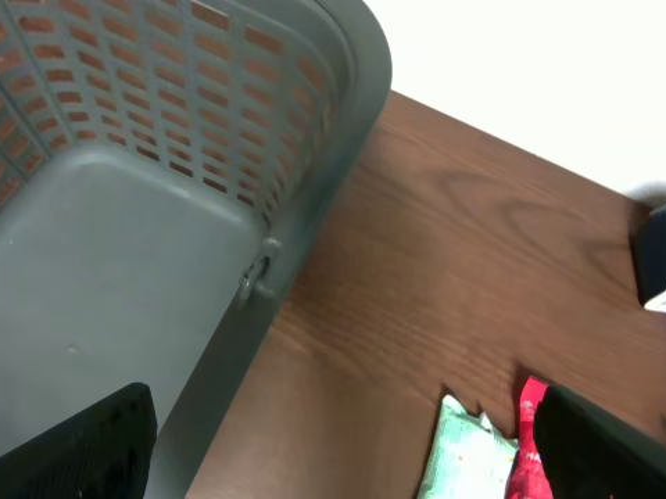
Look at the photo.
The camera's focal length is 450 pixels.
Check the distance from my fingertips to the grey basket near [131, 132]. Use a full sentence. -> Measured from the fingertips, the grey basket is 417 millimeters away.
